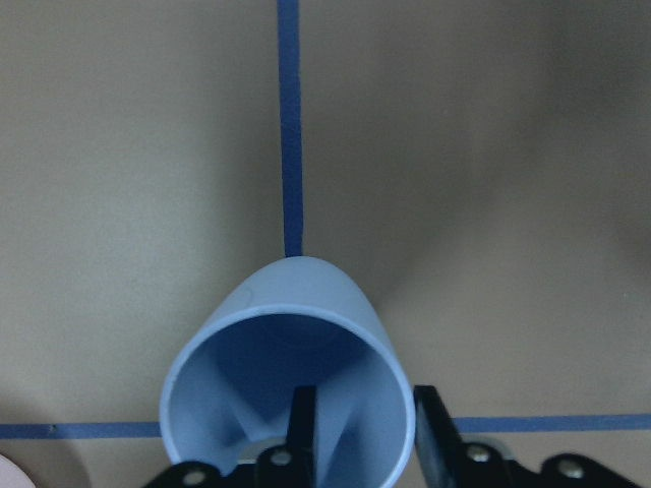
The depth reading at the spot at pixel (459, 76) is 22 centimeters.
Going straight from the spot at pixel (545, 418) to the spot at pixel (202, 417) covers 20 centimeters.
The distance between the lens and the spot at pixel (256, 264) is 24 centimeters.
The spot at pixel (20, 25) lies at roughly 22 centimeters from the camera.
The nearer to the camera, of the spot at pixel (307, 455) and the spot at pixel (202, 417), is the spot at pixel (307, 455).
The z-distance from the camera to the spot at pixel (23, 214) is 24 centimeters.
